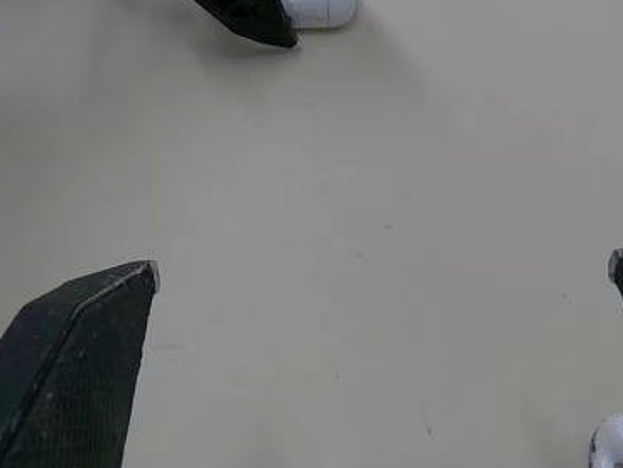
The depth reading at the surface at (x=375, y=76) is 31.3 cm.
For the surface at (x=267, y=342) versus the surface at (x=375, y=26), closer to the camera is the surface at (x=267, y=342).
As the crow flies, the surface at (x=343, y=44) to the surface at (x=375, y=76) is 3.0 cm.
